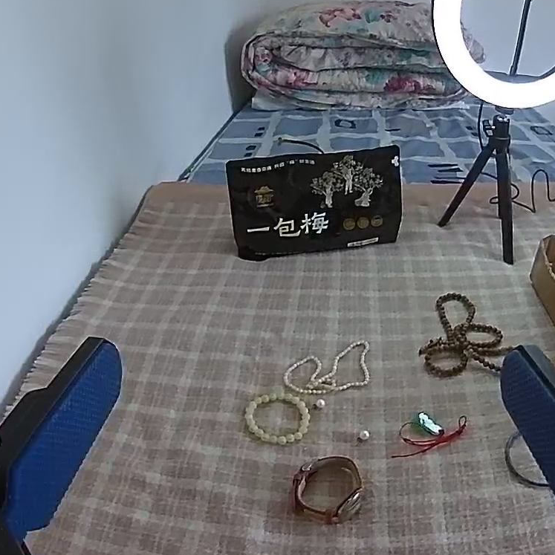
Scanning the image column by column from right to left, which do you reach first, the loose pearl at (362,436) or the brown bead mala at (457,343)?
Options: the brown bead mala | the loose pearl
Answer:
the brown bead mala
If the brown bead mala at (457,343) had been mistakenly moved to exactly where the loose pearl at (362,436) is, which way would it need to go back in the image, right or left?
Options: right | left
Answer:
right
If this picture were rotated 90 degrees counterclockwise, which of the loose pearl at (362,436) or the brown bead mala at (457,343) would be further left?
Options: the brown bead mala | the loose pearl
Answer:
the brown bead mala
